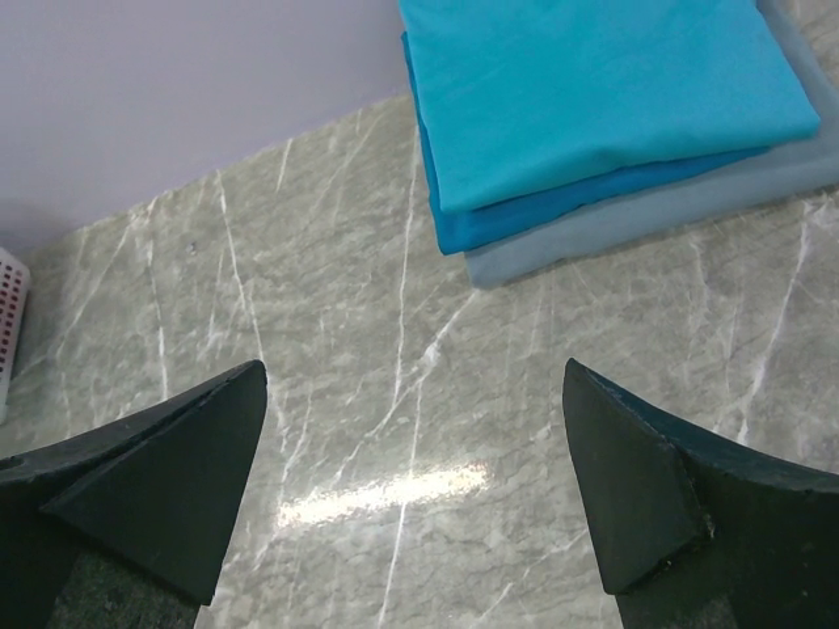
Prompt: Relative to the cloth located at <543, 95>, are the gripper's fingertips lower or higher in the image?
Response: lower

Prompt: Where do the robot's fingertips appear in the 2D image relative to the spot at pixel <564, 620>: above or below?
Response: above

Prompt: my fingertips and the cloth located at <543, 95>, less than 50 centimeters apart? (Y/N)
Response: Y

